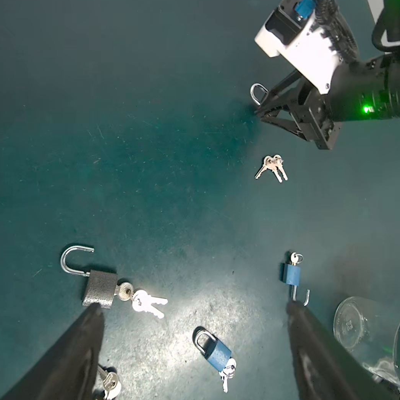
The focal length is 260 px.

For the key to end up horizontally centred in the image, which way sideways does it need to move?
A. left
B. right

A.

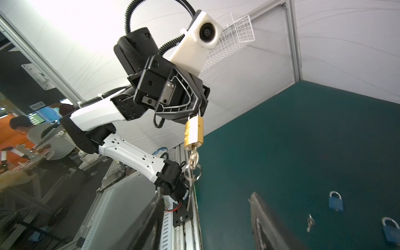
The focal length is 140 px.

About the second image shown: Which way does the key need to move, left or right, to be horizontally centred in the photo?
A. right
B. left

B.

